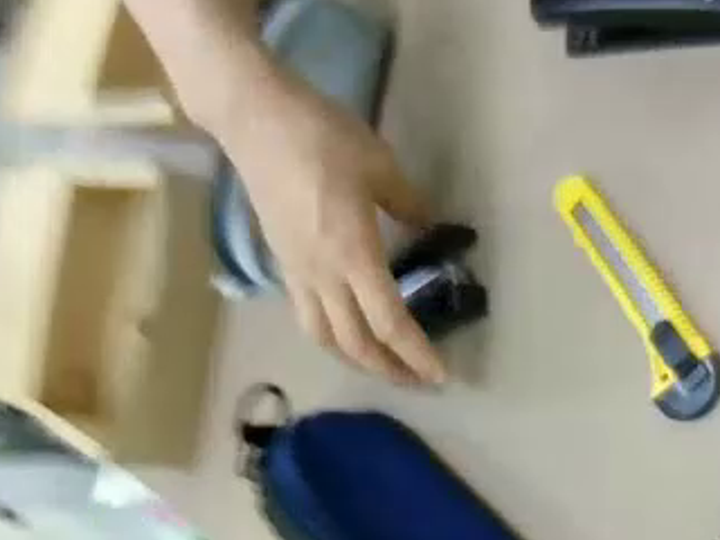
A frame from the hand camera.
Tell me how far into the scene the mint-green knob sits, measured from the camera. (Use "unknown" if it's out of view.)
unknown

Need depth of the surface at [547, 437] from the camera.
Roughly 421 mm

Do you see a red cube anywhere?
No

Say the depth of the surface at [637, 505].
Roughly 376 mm

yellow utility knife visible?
Yes

